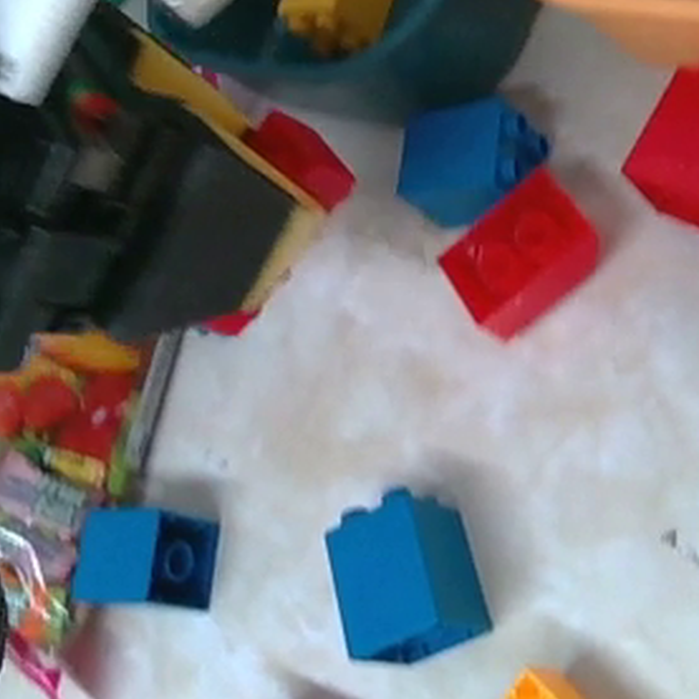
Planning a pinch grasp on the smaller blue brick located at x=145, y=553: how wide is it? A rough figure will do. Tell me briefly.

Just about 31 millimetres.

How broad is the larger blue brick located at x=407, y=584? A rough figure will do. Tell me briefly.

That'd be about 42 millimetres.

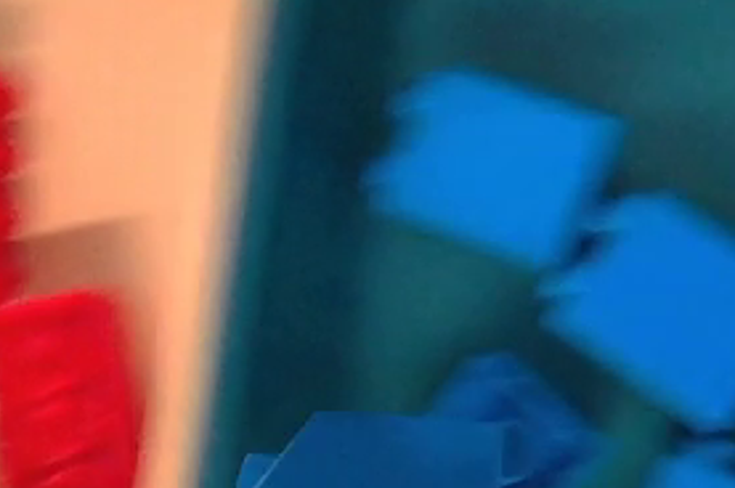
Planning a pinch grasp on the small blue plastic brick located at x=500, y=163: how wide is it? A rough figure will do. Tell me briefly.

Just about 41 millimetres.

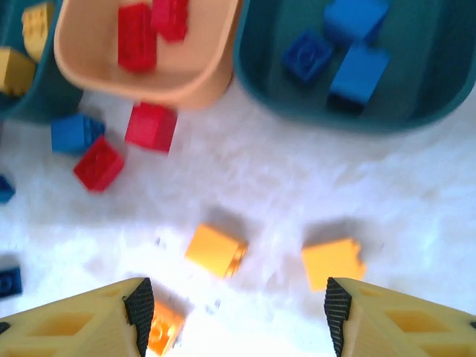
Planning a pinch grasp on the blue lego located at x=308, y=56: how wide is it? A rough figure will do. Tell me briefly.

Just about 37 millimetres.

